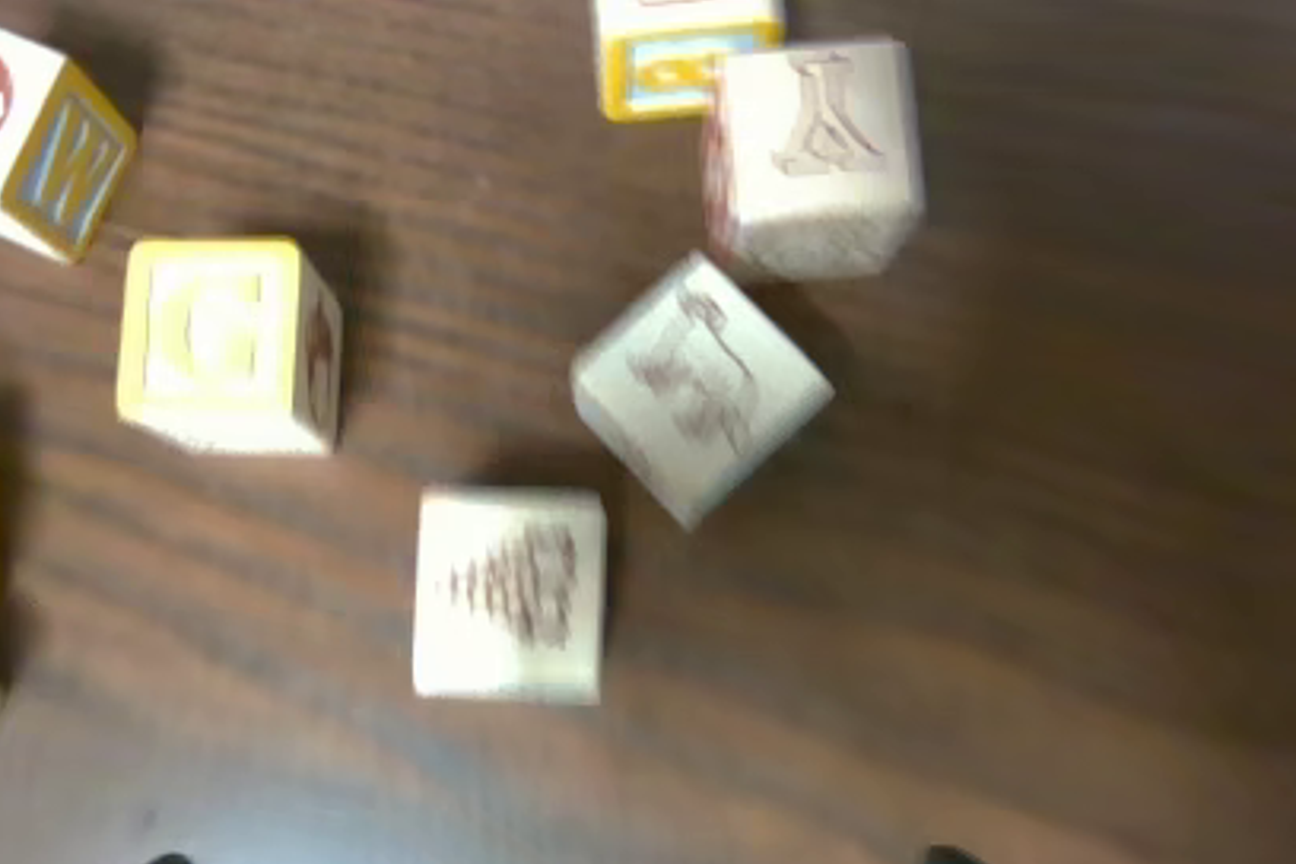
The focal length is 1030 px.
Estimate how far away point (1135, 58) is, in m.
0.198
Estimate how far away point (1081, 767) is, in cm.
18.7
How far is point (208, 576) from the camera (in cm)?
19.9
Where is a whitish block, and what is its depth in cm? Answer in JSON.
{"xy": [509, 554], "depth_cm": 16.4}
